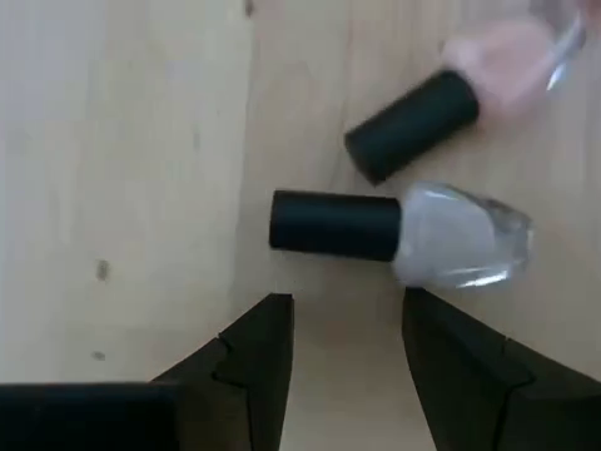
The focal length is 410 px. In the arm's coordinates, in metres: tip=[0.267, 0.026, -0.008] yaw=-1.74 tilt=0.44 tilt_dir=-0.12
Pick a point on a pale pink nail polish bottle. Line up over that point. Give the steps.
Pale pink nail polish bottle: at (503, 58)
Spot straight below the gripper: (346, 300)
Offset right in the image ≈ 0.037 m
Offset up in the image ≈ 0.058 m
Image right, in the arm's axes = (cos(yaw), sin(yaw)) = (cos(-1.74), sin(-1.74)) = (-0.168, -0.986)
Image up, in the arm's axes = (-sin(yaw), cos(yaw)) = (0.986, -0.168)
Move = offset right × image right + offset up × image up = 0.037 × (-0.168, -0.986) + 0.058 × (0.986, -0.168) = (0.051, -0.046) m
Goal = tip + move = (0.267, 0.026) + (0.051, -0.046) = (0.318, -0.020) m
Distance to move = √(0.051² + (-0.046)²) = 0.069 m
Lined up before the move (within 0.02 m)? 0.069 ≥ 0.02, so no
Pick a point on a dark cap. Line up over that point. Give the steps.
Dark cap: at (346, 226)
Spot straight below the gripper: (346, 300)
Offset right in the image ≈ -0.001 m
Offset up in the image ≈ 0.018 m
Image right, in the arm's axes = (cos(yaw), sin(yaw)) = (cos(-1.74), sin(-1.74)) = (-0.168, -0.986)
Image up, in the arm's axes = (-sin(yaw), cos(yaw)) = (0.986, -0.168)
Move = offset right × image right + offset up × image up = -0.001 × (-0.168, -0.986) + 0.018 × (0.986, -0.168) = (0.018, -0.002) m
Goal = tip + move = (0.267, 0.026) + (0.018, -0.002) = (0.285, 0.024) m
Distance to move = √(0.018² + (-0.002)²) = 0.018 m
Lined up before the move (within 0.02 m)? 0.018 < 0.02, so yes
